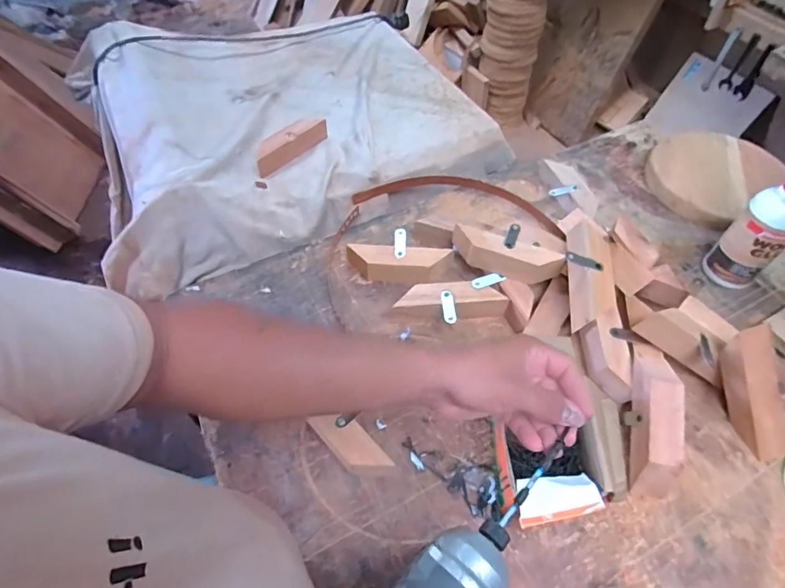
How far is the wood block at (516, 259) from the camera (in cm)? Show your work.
Edge pixels: (452, 241), (560, 273)
True size ≈ 16.0 cm
Size in pixels = √((560 − 452)² + (273 − 241)²) = 113 px
Focal length ≈ 470 px
Depth = focal length × true size / size in pixels = 470 × 16.0 / 113 = 66.5 cm
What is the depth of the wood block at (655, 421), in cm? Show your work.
Edge pixels: (660, 351), (655, 497)
True size ≈ 17.1 cm
Size in pixels = √((660 − 655)² + (497 − 351)²) = 146 px
Depth = focal length × true size / size in pixels = 470 × 17.1 / 146 = 55.0 cm
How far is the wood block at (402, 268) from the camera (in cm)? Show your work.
Edge pixels: (346, 256), (450, 262)
True size ≈ 15.6 cm
Size in pixels = √((450 − 346)² + (262 − 256)²) = 104 px
Depth = focal length × true size / size in pixels = 470 × 15.6 / 104 = 70.5 cm
